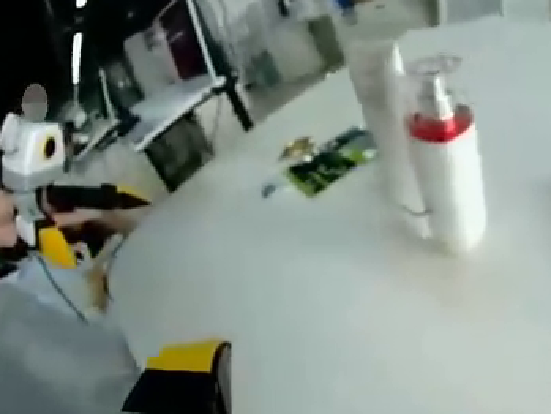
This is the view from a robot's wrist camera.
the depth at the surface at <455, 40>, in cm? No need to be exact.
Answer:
~72 centimeters
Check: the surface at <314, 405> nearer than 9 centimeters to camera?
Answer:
no
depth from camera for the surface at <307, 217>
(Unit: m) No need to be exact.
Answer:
~0.40 meters
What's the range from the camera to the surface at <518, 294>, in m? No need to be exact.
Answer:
~0.19 meters
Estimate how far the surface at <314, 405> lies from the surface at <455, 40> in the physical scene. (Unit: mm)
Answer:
~900 millimeters
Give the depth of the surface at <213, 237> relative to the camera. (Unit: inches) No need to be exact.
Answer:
~19 inches
